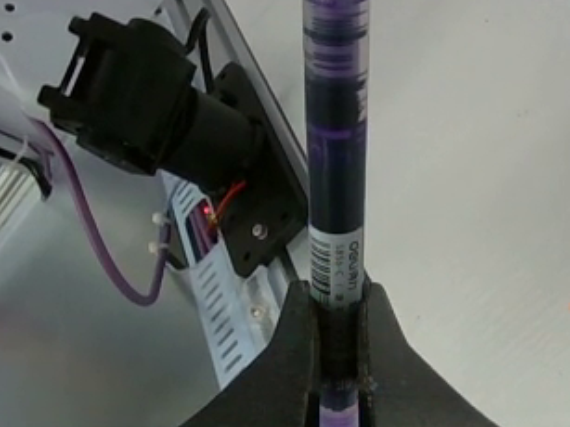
What's the depth to the point at <414, 52>? A rough figure will do.
Roughly 45 cm.

What's the depth to the point at <492, 177>? A rough figure will do.
Roughly 37 cm.

What's the depth to the point at <556, 182>? A rough figure will do.
Roughly 34 cm.

What's the depth to the point at <492, 403>? A rough figure will do.
Roughly 33 cm.

What's the depth to the point at <342, 199>? A rough figure will do.
Roughly 12 cm.

